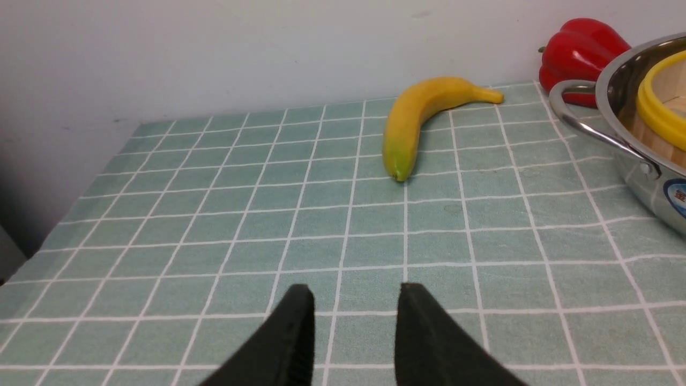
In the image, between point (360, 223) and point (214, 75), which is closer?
point (360, 223)

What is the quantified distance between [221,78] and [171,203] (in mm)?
179

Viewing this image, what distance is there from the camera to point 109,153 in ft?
2.082

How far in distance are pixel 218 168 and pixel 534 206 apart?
0.301 meters

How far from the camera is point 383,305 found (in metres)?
0.321

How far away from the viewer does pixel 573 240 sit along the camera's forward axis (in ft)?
1.123

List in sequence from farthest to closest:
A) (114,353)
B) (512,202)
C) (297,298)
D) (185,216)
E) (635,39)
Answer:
(635,39)
(185,216)
(512,202)
(114,353)
(297,298)

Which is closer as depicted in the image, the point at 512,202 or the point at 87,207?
the point at 512,202

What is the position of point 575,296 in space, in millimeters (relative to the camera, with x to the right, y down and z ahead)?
(145, 61, 306)

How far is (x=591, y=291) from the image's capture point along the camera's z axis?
0.308 meters

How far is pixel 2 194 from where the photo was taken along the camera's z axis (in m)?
0.688

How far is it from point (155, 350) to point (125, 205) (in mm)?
192

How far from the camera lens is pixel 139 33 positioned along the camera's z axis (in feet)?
1.741

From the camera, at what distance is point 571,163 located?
0.412 metres

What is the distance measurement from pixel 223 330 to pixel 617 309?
24.9 centimetres

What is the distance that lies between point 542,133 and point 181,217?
0.341m

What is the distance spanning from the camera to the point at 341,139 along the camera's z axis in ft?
1.639

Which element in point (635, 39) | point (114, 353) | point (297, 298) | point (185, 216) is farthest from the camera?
point (635, 39)

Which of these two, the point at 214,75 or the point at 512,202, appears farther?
the point at 214,75

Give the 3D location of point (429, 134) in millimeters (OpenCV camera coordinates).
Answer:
(84, -64, 478)

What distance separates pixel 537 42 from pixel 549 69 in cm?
5.0

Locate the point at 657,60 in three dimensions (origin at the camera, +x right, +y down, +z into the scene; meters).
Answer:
(0.253, -0.112, 0.393)

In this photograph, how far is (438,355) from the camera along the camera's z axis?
82mm
